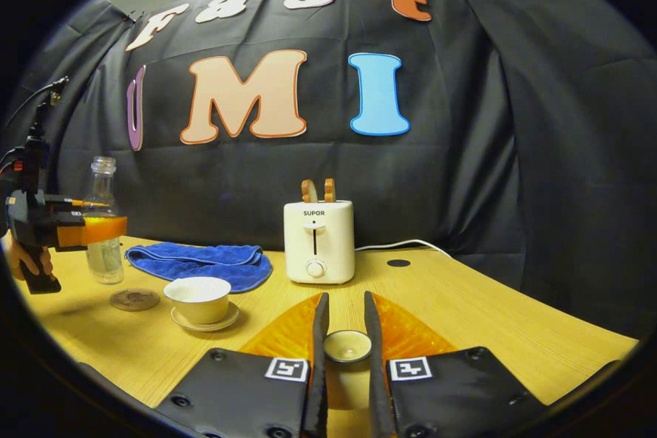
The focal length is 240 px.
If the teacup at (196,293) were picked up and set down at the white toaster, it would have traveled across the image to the right.
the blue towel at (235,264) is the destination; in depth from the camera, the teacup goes farther
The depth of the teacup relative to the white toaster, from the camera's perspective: closer.
